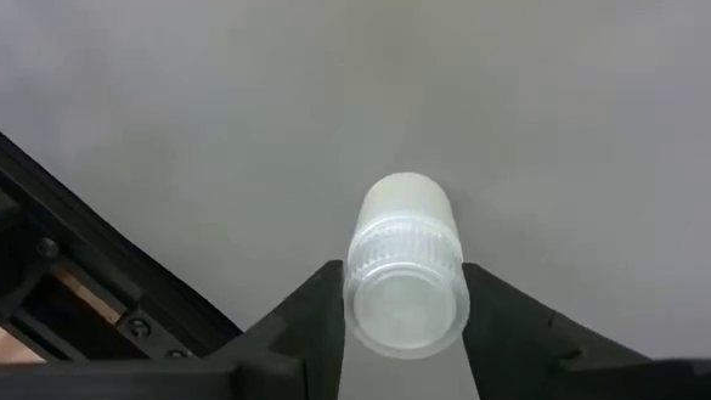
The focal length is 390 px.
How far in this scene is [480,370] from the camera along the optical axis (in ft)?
0.282

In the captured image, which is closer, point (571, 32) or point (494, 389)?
point (494, 389)

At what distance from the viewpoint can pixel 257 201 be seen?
0.490 ft

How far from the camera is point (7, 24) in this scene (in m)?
0.135

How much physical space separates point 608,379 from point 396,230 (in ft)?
0.185

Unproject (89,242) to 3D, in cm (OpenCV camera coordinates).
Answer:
(-9.9, 1.6, 14.7)

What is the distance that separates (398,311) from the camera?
89 millimetres

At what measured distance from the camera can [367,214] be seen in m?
0.113

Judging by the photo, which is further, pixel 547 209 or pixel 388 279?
pixel 547 209

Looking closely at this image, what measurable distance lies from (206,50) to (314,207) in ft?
0.208

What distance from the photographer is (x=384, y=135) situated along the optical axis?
0.133m

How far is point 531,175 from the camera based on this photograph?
13.2 cm

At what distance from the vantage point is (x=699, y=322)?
5.72 inches

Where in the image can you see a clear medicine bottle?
[405, 266]

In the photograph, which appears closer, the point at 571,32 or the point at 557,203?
the point at 571,32

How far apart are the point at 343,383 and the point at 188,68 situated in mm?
144

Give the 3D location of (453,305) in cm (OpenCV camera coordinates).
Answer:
(2.2, 2.4, 8.8)

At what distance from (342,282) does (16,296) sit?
0.151 m
